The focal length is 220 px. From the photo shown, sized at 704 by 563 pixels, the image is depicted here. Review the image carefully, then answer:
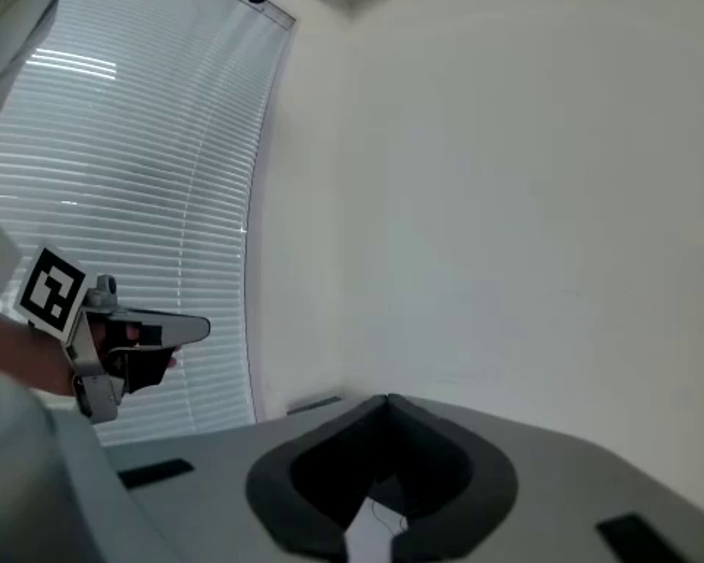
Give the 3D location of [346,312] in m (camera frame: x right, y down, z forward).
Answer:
(-0.020, 0.099, 0.712)

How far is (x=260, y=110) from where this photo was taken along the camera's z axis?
597 mm

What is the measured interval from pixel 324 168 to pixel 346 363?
674 mm

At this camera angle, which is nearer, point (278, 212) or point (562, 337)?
point (562, 337)

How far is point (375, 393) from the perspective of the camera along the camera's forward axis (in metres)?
0.610

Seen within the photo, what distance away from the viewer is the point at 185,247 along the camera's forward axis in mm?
468

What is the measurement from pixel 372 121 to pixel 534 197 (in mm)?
597

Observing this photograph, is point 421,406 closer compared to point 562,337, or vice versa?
point 421,406

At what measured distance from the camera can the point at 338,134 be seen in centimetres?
80.7

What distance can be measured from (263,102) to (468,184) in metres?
0.679

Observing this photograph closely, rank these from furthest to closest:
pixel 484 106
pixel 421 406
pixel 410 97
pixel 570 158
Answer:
pixel 410 97
pixel 484 106
pixel 570 158
pixel 421 406

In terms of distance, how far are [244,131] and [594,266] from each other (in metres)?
0.916

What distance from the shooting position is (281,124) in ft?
2.098

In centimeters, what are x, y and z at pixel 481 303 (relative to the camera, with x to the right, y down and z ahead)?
(27.8, 4.7, 42.7)

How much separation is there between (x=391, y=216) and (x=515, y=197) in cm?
32.5

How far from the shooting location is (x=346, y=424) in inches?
3.01

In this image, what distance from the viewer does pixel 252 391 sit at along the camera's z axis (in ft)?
1.696

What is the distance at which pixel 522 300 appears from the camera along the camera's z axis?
366mm

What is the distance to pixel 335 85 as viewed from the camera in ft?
2.682

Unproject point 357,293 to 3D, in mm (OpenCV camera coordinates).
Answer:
(17, 36, 681)

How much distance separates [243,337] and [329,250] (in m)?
0.377

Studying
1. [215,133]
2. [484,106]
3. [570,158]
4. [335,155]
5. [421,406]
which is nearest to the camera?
[421,406]

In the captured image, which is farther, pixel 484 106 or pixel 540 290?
pixel 484 106
